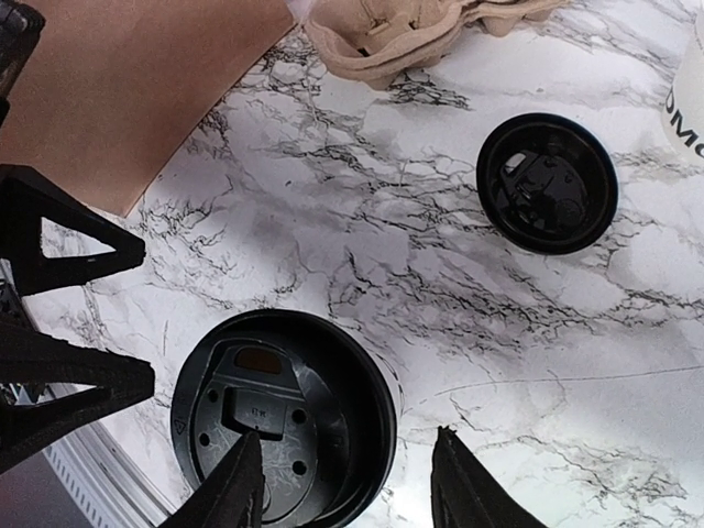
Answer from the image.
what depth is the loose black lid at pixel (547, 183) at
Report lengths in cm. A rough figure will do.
21cm

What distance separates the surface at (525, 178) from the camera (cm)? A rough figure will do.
22cm

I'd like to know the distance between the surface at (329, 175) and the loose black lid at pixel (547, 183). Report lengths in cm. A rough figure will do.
15cm

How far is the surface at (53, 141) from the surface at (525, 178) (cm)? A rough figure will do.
35cm

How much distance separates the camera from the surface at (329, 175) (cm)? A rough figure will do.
27cm

